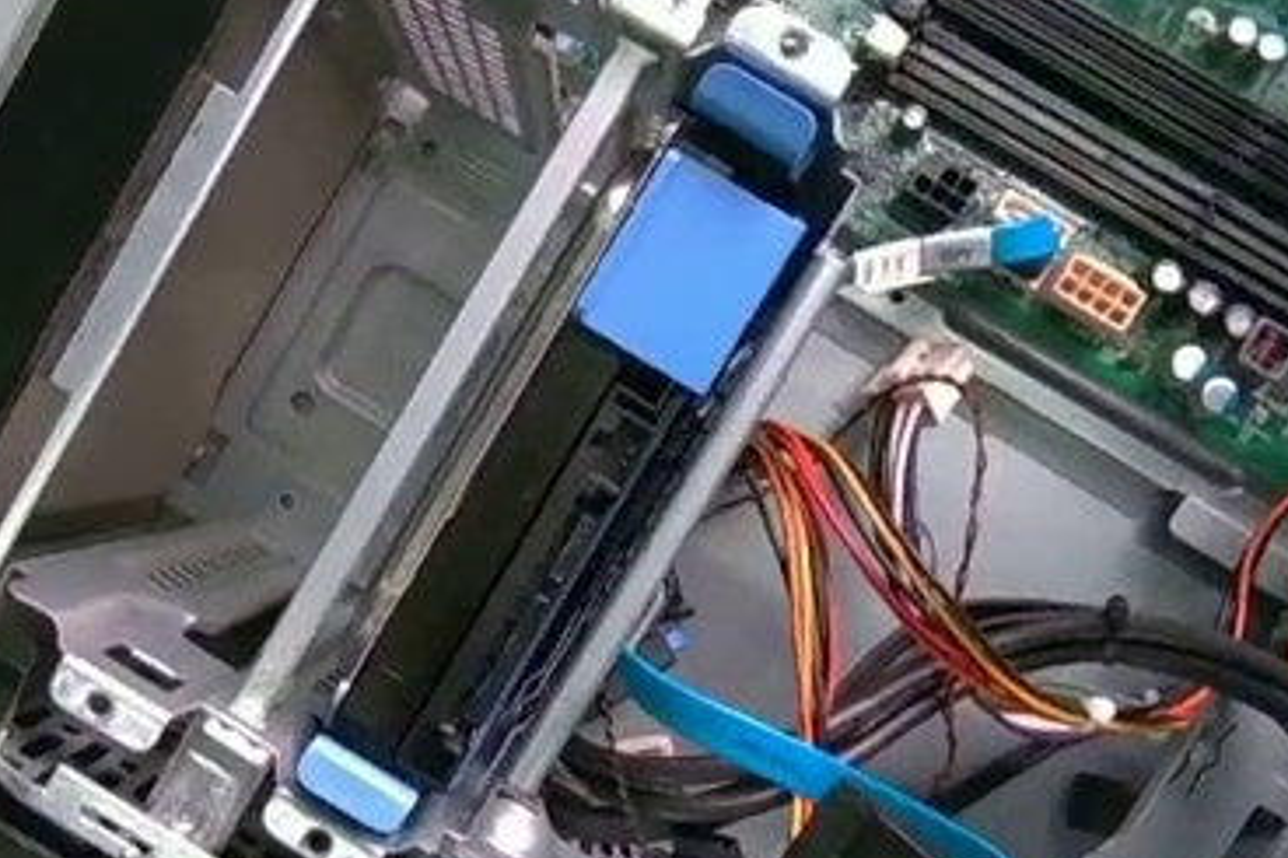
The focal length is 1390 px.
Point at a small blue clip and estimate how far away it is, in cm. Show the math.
Location: (355, 779)
Edges: (299, 756), (408, 820)
Size in the image = sqrt((408 - 299)^2 + (820 - 756)^2) = 126 px
Real size ≈ 1.7 cm
Depth = focal length * real size / size in the image = 1390 * 1.7 / 126 = 18.8 cm
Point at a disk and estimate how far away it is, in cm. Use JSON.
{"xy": [495, 569], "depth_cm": 19.2}
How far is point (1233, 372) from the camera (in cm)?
31.1
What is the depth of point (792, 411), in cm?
33.2
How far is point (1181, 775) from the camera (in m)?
0.277
